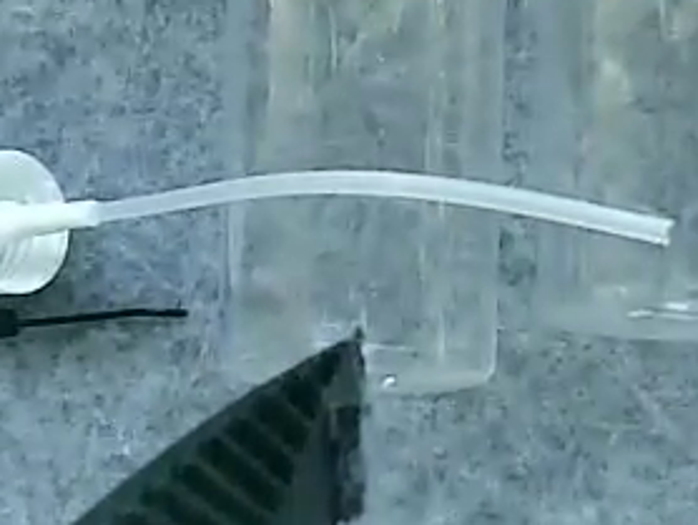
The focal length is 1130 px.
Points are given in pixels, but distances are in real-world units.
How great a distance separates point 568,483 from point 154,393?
0.074 m

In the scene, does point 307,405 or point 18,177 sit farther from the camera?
point 18,177

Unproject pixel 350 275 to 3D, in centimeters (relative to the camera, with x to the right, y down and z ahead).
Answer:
(0.0, 0.2, 19.5)

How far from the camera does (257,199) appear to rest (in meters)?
0.198

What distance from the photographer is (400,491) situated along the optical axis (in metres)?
0.195

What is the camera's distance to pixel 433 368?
0.193 metres

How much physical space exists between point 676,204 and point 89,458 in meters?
0.112

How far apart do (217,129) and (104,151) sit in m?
0.021

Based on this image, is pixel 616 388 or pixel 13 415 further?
pixel 13 415

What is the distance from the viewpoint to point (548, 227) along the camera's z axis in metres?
0.187

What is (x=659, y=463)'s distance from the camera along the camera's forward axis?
0.609ft

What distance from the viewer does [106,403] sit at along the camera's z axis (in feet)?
0.676

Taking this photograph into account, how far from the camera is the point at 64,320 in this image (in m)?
0.206

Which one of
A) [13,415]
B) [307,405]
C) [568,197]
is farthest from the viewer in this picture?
[13,415]

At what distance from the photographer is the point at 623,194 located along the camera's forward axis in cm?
18.4

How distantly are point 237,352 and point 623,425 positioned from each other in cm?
6.7

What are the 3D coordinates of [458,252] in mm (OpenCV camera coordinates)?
(18, -2, 191)

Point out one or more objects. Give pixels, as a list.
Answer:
- black cable tie (1, 320)
